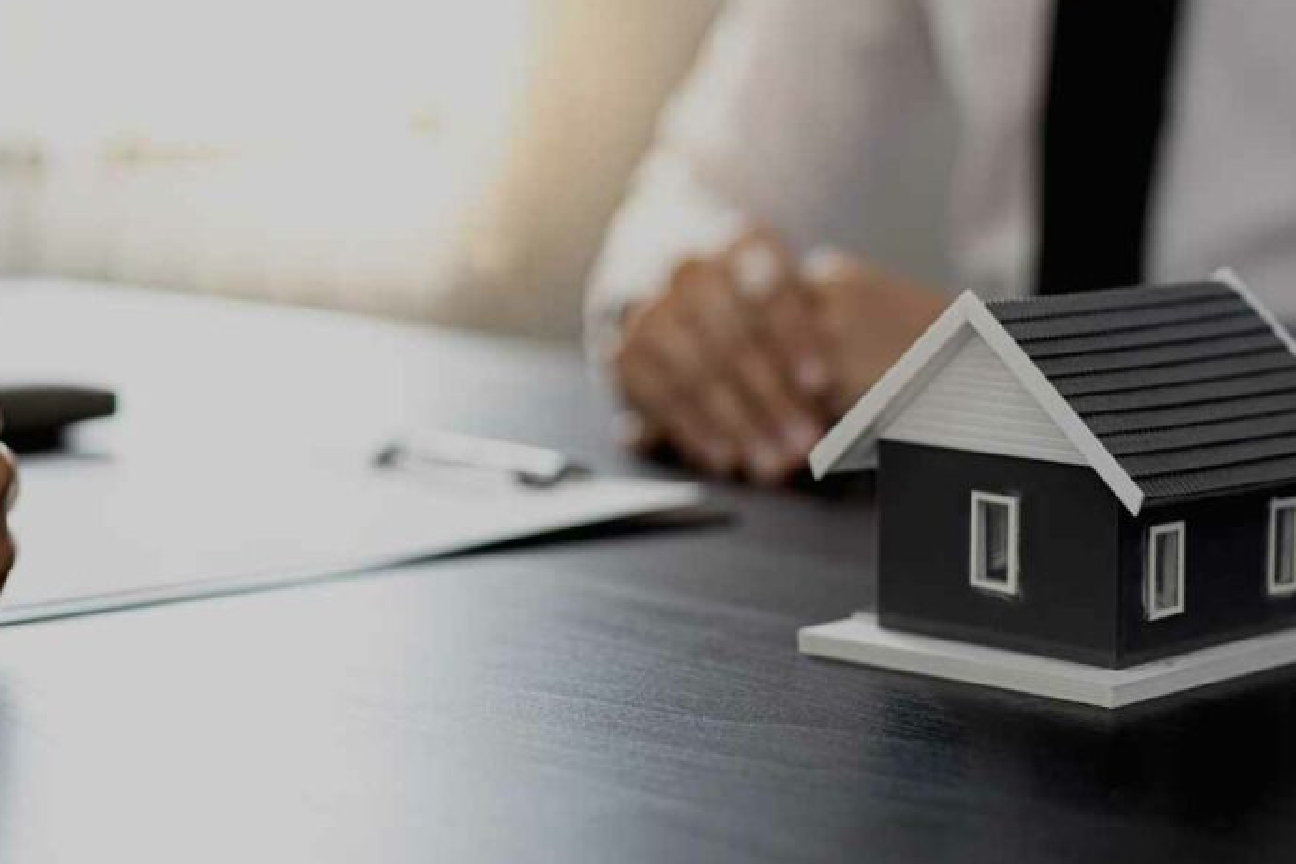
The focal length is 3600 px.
The distance from the camera to the white paper at pixel (272,524) is 41.5 inches.
The camera sees the spot at (898,614) at a depth of 34.6 inches.
Measured from the camera, the spot at (1197,161) is 60.0 inches away.
Seen from the camera, the spot at (937,649) lies at a depth of 33.9 inches.
From the viewpoint of this photo, the spot at (1091,717) is 32.2 inches away.
The distance separating the spot at (898,614) and the white paper at pixel (272,524) is roughly 9.4 inches.
